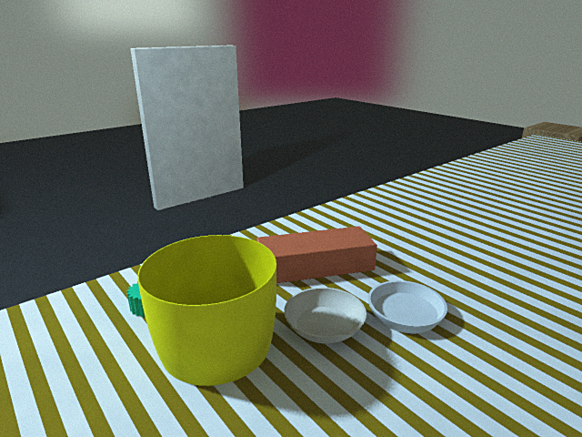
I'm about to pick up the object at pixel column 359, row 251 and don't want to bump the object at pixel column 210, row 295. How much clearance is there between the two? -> 2.1 in
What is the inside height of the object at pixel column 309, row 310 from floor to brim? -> 0.7 in
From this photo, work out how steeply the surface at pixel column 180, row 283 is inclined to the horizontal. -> 86 degrees
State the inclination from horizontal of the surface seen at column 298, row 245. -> 0 degrees
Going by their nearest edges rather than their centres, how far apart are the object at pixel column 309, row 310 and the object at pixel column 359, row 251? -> 2.0 in
